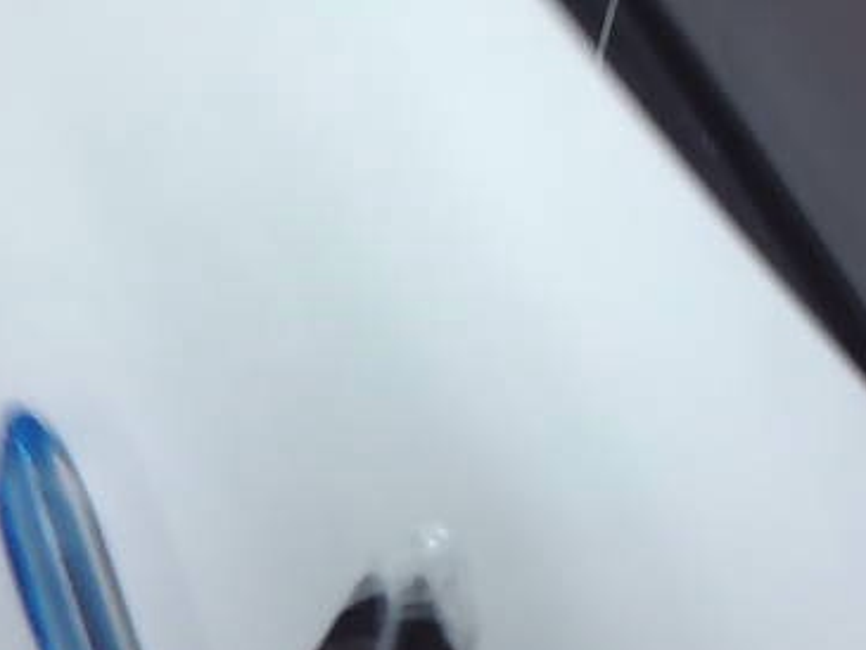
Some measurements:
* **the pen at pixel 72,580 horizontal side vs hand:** Left
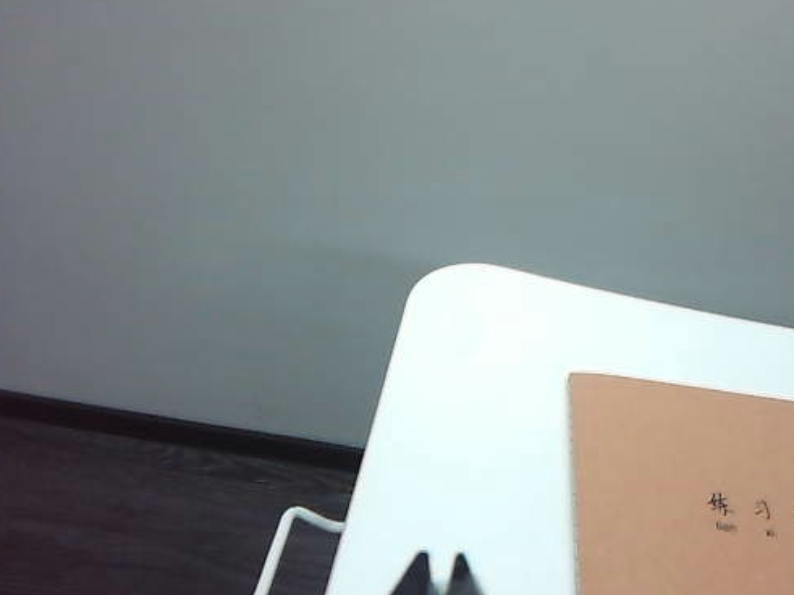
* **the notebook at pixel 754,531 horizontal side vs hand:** Right
